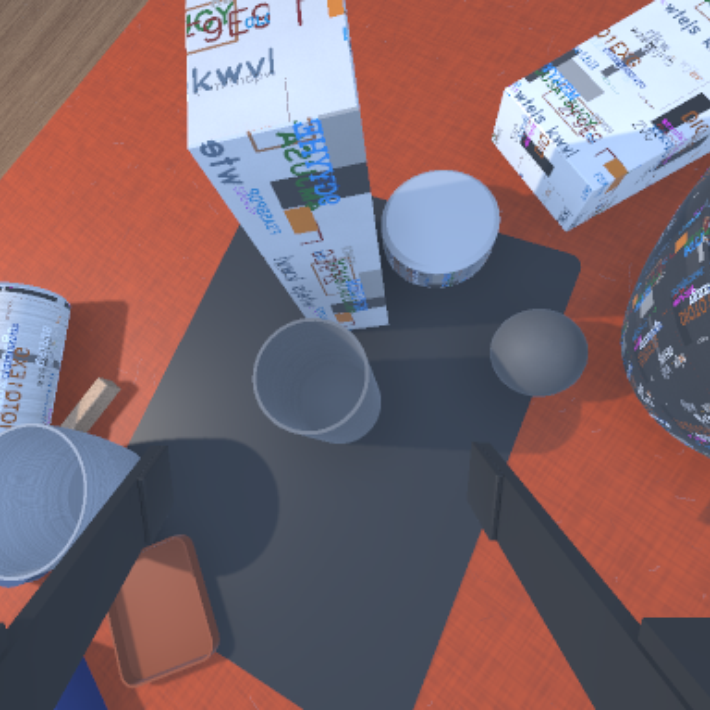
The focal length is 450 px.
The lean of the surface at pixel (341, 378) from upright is 90°.
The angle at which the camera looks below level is 75°.
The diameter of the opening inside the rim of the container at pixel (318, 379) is 2.4 in.
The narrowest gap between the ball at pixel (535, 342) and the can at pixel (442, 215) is 1.8 in.
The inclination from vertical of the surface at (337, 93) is 90°.
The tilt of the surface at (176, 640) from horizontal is 0°.
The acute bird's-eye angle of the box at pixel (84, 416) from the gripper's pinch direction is 52°.
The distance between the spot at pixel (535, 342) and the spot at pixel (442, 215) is 4.6 in.
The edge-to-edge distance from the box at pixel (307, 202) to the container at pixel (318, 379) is 1.0 in.
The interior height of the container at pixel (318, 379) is 4.3 in.
